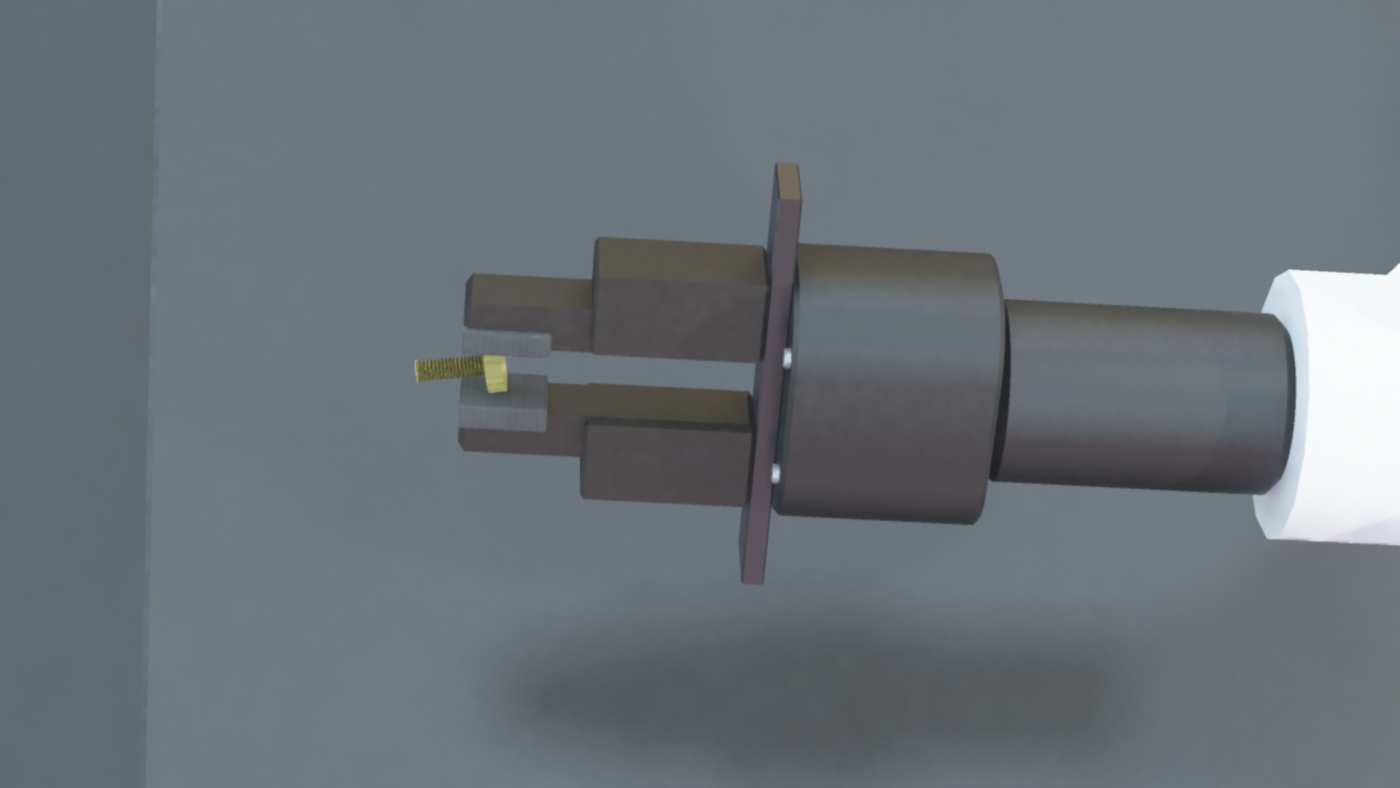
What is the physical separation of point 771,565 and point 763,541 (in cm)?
14.5

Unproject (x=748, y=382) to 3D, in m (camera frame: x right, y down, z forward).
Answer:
(0.015, -0.004, 1.084)

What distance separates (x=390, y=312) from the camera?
3.575 ft

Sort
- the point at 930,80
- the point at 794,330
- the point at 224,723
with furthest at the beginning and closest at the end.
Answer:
the point at 930,80 → the point at 224,723 → the point at 794,330

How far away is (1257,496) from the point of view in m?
0.934

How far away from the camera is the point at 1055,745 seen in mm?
1048

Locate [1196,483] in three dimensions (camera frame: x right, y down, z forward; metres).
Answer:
(0.127, 0.023, 0.904)

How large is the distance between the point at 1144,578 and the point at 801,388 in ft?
0.729

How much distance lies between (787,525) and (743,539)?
143 millimetres

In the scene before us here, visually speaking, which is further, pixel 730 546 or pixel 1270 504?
pixel 730 546

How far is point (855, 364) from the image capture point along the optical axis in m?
0.878

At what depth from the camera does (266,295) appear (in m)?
1.091

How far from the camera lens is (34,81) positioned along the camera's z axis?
1.940 m

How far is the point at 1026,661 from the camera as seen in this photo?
105.6cm

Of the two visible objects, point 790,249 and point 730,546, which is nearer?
point 790,249

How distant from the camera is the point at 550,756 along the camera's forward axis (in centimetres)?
104.5

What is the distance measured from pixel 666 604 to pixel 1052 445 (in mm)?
201

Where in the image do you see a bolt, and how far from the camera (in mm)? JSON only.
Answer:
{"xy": [465, 369], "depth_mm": 902}
